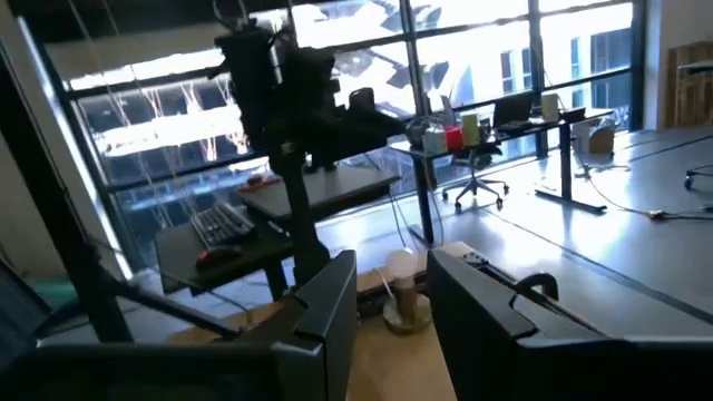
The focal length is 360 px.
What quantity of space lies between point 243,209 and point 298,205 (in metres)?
0.706

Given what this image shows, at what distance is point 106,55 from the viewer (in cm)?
295.4

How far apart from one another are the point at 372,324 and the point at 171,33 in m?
3.313

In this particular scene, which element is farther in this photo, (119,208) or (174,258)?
(119,208)

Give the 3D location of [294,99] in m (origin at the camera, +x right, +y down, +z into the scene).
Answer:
(-0.076, -0.111, 0.398)

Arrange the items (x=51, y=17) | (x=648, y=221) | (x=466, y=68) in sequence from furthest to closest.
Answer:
(x=466, y=68), (x=51, y=17), (x=648, y=221)

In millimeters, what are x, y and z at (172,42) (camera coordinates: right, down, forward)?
(-1643, -1351, 3068)

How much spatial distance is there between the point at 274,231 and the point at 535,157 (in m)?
4.002

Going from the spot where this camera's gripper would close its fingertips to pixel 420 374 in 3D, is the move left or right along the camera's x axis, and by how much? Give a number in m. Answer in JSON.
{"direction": "right", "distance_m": 0.080}

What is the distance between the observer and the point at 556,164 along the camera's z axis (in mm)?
4004

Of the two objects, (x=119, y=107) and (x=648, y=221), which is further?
(x=119, y=107)

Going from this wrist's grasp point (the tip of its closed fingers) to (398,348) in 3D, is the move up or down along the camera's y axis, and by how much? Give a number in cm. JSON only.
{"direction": "down", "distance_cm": 24.3}

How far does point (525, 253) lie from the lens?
2526 mm

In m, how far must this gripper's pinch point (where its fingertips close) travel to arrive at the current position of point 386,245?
2.932

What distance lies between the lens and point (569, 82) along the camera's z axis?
14.665 feet

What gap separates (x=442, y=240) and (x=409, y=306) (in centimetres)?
236.1

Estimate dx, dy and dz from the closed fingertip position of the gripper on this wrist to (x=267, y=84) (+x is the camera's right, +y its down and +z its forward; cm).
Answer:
(-12.0, -15.1, 30.1)

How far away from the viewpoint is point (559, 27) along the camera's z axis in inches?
167.21

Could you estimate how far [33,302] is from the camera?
264.9cm

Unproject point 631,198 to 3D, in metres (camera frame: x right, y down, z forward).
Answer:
(2.221, -0.014, 2.974)

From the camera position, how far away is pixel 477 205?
3.511 m

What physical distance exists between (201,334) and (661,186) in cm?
372.6

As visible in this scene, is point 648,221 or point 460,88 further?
point 460,88

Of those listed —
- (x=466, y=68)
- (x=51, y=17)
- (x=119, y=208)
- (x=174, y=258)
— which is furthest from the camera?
(x=466, y=68)

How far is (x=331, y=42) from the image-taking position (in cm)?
348.4

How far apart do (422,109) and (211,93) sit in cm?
213.2

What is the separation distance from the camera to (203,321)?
2.127 feet
